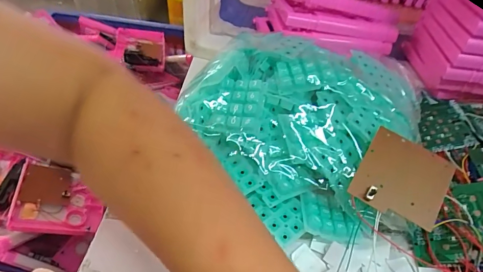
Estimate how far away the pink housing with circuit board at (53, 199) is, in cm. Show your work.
Endpoints: (1, 215), (102, 214)
True span ≈ 17.3 cm
Apparent span = √((102 − 1)² + (215 − 214)²) = 101 px
Focal length ≈ 340 px
Distance = focal length × true span / apparent span = 340 × 17.3 / 101 = 58.2 cm
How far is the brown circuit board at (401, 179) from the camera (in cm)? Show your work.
Endpoints: (362, 158), (444, 198)
True span ≈ 7.9 cm
Apparent span = √((444 − 362)² + (198 − 158)²) = 91 px
Distance = focal length × true span / apparent span = 340 × 7.9 / 91 = 29.5 cm
